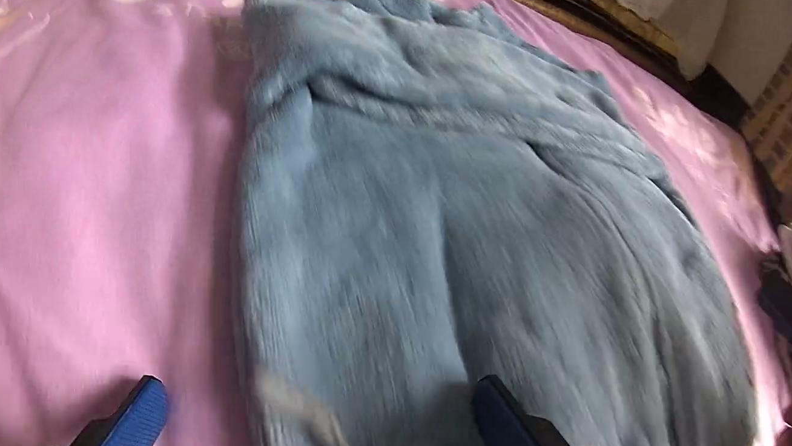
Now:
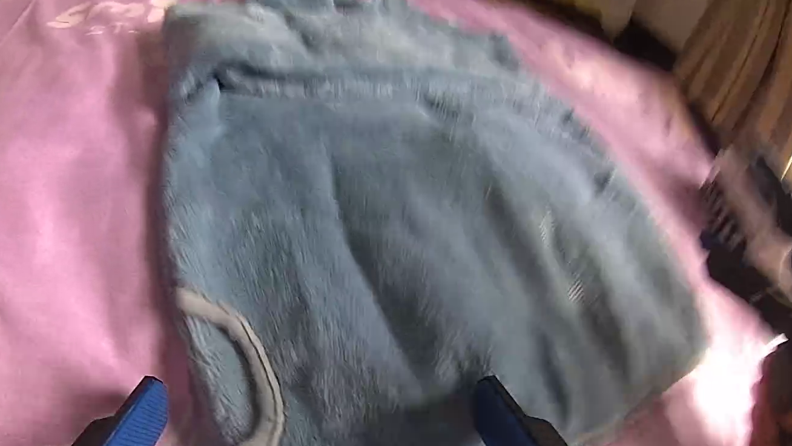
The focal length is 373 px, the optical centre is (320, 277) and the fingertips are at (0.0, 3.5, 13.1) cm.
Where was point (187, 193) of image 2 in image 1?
[271, 237]
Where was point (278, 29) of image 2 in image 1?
[377, 36]
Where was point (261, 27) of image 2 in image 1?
[360, 31]
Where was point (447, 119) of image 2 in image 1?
[559, 171]
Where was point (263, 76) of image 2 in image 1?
[365, 92]
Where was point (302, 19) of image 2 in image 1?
[403, 29]
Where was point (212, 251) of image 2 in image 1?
[302, 318]
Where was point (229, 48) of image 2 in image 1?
[329, 51]
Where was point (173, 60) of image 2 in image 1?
[256, 55]
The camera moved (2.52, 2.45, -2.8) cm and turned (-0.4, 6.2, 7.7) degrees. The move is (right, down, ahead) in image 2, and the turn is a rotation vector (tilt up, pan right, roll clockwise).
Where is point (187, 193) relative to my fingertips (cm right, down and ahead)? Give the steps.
Same point in image 1: (271, 237)
Lens distortion: too large to triangulate
Depth by eye: about 15.3 cm
Right of the camera: about -5.8 cm
Down from the camera: about -3.7 cm
From the fingertips = (right, down, depth) - fingertips = (-5.8, -3.7, 15.3) - (0.0, 3.5, 13.1) = (-5.8, -7.2, 2.2) cm
Is that point where the fingertips would close? no
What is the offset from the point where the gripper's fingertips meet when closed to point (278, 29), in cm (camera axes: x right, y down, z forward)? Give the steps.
Same point in image 1: (377, 36)
Lens distortion: too large to triangulate
Depth by eye: about 22.5 cm
Right of the camera: about -3.1 cm
Down from the camera: about -17.9 cm
From the fingertips = (right, down, depth) - fingertips = (-3.1, -17.9, 22.5) - (0.0, 3.5, 13.1) = (-3.1, -21.4, 9.4) cm
Is that point where the fingertips would close? no
